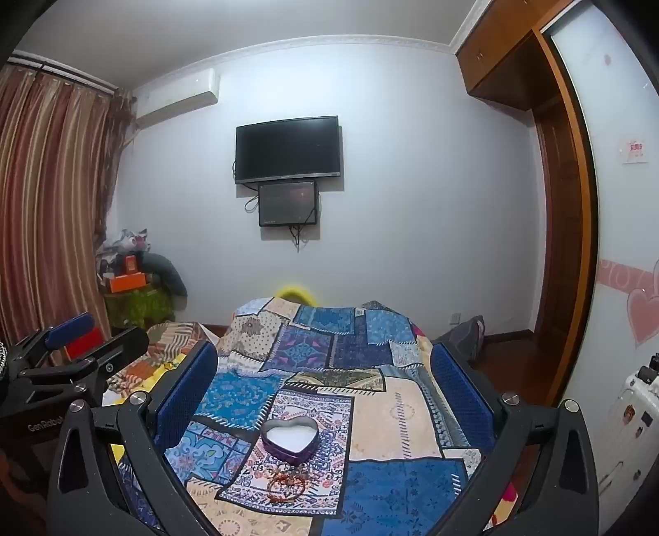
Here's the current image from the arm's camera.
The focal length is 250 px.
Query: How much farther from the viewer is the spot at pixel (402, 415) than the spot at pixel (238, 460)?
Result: 11.9 cm farther.
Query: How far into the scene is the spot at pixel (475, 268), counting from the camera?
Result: Its depth is about 166.4 cm.
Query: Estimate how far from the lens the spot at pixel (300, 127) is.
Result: Roughly 152.2 cm.
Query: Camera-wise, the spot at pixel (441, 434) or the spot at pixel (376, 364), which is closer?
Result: Closer: the spot at pixel (441, 434)
